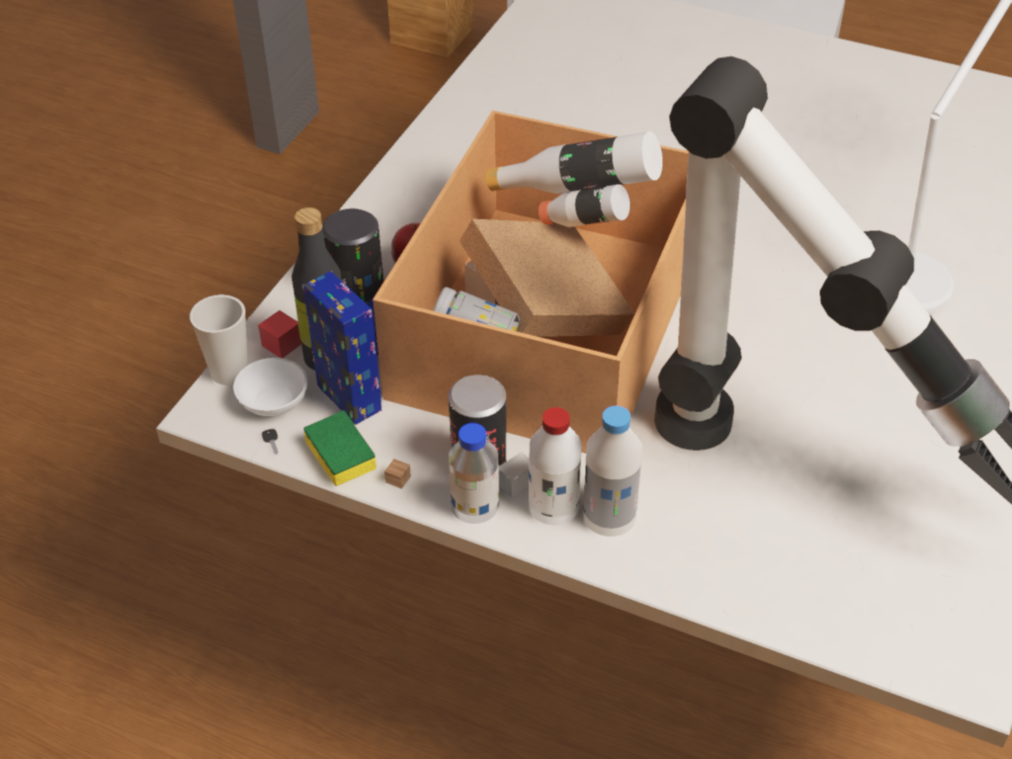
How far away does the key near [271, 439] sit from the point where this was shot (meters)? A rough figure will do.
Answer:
Depth: 1.7 m.
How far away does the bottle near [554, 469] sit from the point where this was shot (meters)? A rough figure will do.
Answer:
Depth: 1.6 m.
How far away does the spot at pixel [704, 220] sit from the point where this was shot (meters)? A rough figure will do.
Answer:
Depth: 1.5 m.
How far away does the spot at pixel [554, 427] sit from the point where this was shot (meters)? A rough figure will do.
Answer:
Depth: 1.5 m.
